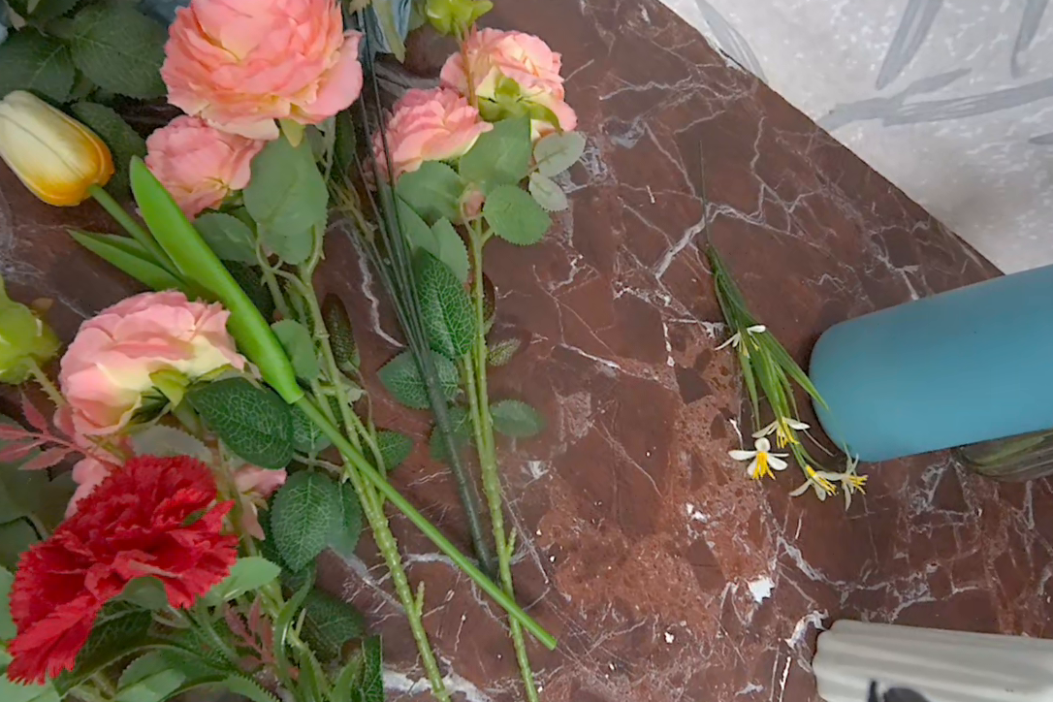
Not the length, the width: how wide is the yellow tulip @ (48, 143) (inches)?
approximately 1.2 inches
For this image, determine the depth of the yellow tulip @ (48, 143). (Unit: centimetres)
approximately 26.0 centimetres
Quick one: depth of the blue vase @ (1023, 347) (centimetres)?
approximately 35.7 centimetres
